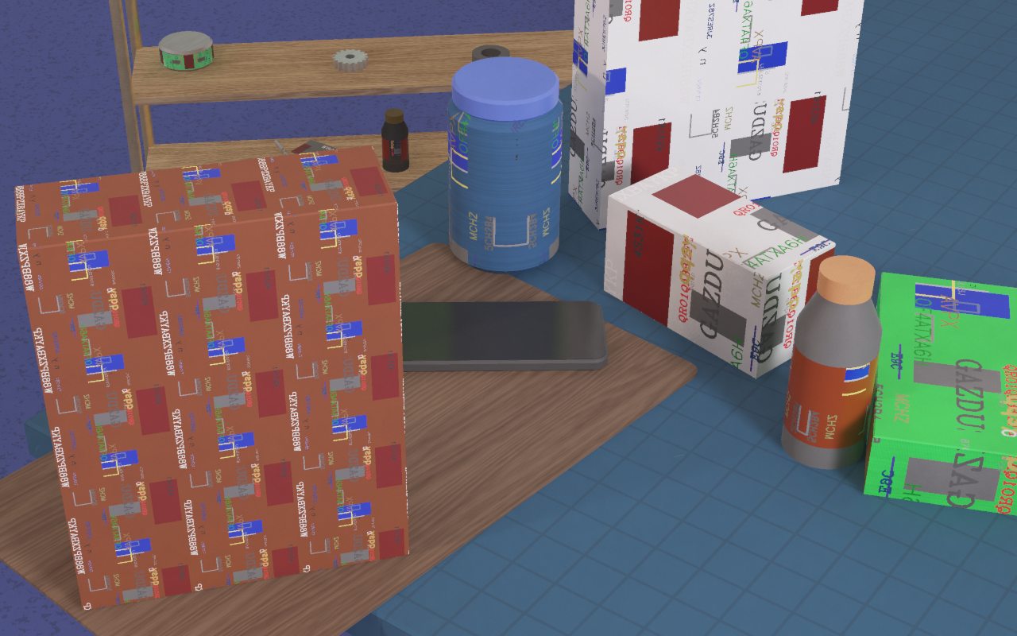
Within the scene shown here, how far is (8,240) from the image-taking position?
288.0 centimetres

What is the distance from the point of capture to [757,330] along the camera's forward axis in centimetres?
99.8

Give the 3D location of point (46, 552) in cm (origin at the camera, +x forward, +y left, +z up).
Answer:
(87.7, 24.5, -12.4)

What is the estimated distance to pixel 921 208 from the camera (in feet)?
3.917

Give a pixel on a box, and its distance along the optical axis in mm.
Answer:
(220, 369), 781 mm

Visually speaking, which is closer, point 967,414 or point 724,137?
point 967,414

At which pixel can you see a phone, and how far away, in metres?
[503,336], 1.034 metres

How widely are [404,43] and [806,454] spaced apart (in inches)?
73.49

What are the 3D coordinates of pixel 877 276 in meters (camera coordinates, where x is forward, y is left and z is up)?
(1.117, -0.250, 0.028)

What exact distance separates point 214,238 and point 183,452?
120mm

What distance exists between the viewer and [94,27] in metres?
3.634

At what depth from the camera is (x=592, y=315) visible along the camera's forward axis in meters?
1.055

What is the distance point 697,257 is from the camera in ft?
3.331

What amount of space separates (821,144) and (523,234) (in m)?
0.252

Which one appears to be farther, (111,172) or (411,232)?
(111,172)

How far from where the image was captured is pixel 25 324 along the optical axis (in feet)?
8.734

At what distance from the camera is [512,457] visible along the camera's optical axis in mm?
947

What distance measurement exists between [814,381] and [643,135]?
0.924 feet

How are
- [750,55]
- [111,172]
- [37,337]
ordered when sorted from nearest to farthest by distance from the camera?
[37,337], [750,55], [111,172]
